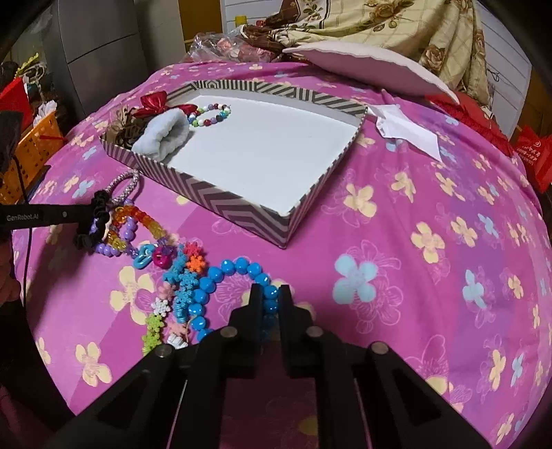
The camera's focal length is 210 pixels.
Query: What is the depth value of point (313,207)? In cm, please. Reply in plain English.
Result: Point (313,207) sits about 16.7 cm away.
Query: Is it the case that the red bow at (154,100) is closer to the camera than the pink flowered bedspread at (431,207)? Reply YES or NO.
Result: NO
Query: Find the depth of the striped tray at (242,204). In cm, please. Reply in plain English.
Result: The striped tray at (242,204) sits about 13.0 cm away.
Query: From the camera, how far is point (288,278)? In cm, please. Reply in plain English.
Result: I'd say 13.7 cm.
